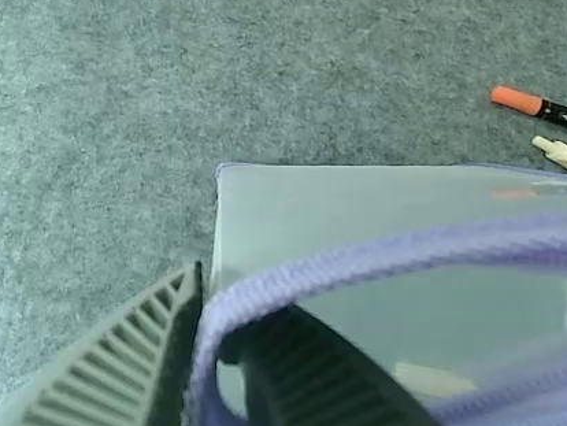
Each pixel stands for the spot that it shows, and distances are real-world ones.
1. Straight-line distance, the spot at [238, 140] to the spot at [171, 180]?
That's roughly 4.0 centimeters.
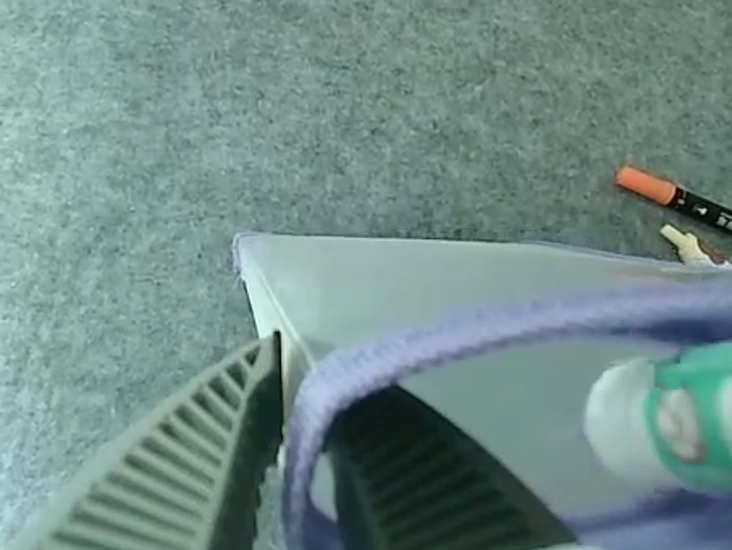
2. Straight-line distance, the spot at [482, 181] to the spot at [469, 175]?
That's roughly 0.7 centimeters.
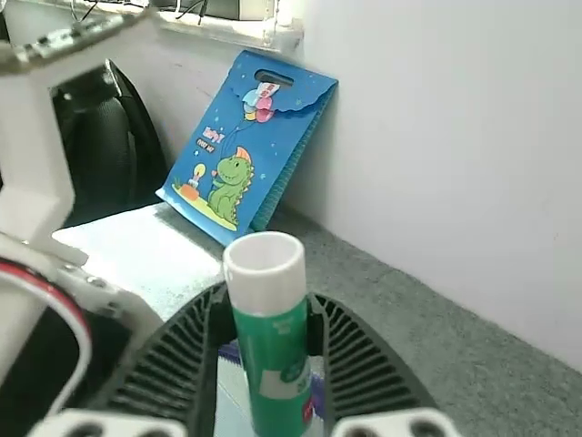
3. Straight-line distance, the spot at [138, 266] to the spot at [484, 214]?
That's roughly 41.2 centimeters.
